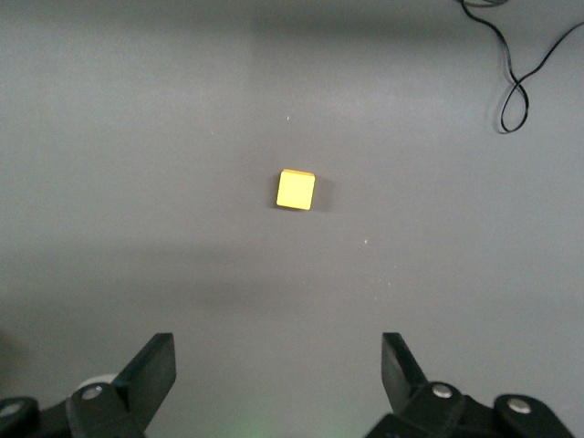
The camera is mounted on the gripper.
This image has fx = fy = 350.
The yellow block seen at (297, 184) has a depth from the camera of 53 centimetres.
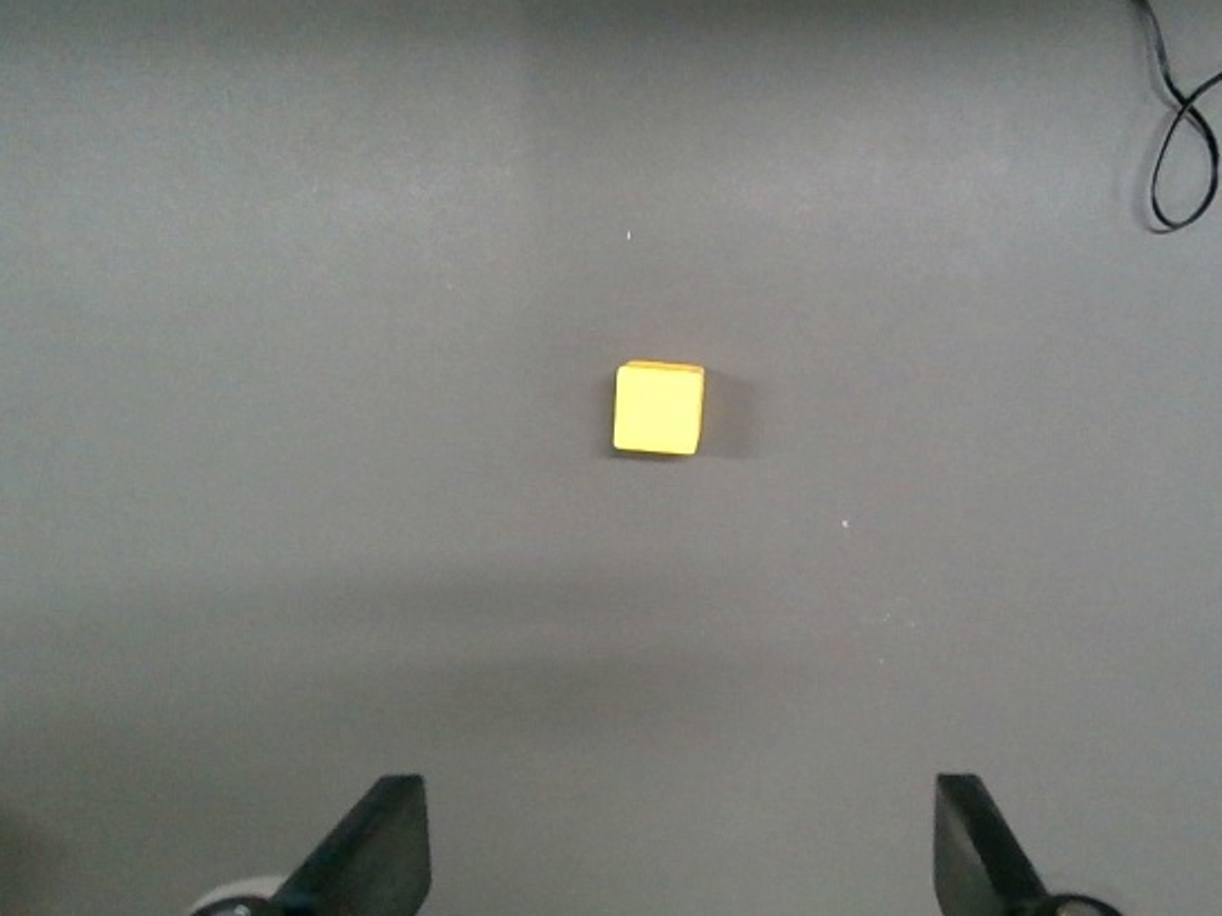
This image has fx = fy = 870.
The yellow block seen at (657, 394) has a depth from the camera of 53 centimetres.
